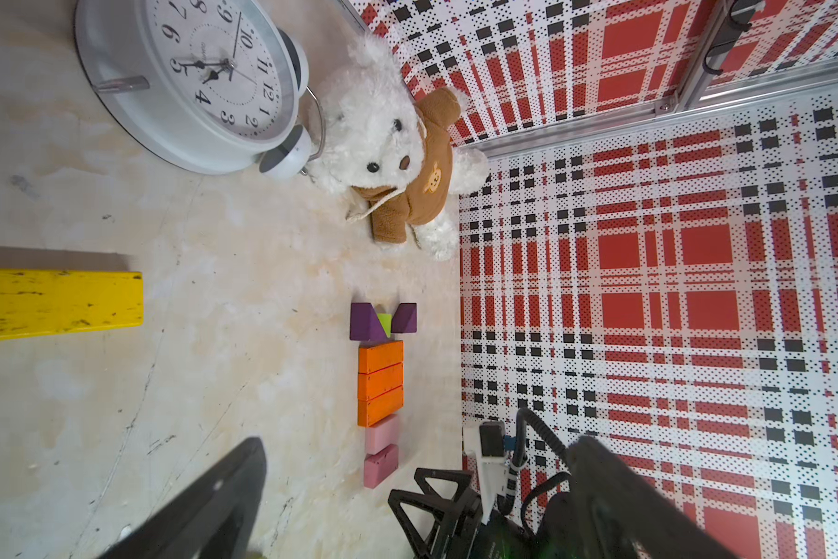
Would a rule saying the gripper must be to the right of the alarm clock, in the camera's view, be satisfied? Yes.
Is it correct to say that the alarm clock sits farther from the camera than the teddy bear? No.
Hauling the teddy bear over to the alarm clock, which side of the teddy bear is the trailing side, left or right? Right.
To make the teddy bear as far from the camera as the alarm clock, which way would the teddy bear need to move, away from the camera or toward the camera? Toward the camera.
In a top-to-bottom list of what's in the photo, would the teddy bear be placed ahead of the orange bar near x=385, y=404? Yes.
